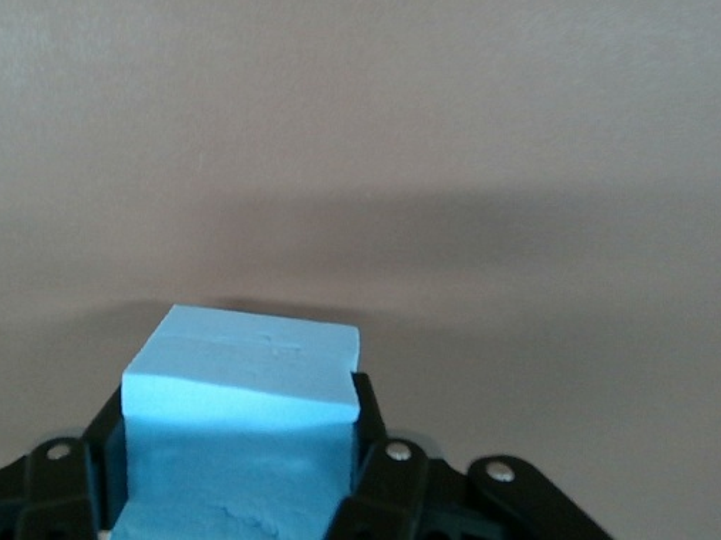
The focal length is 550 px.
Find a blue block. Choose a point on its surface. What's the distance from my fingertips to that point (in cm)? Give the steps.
Where the fingertips would meet: at (250, 401), depth: about 16.4 cm
Blue block: at (241, 404), depth: about 12.7 cm
Forward = object depth - fingertip depth = 12.7 - 16.4 = -3.7 cm
Right of the fingertips: about 0.0 cm
Down from the fingertips: about -1.3 cm
Total distance = sqrt(forward^2 + right^2 + down^2) = sqrt((-3.7)^2 + 0.0^2 + (-1.3)^2) = 3.9 cm
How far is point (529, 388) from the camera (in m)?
0.222
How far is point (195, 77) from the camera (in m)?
0.199
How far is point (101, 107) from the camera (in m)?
0.198
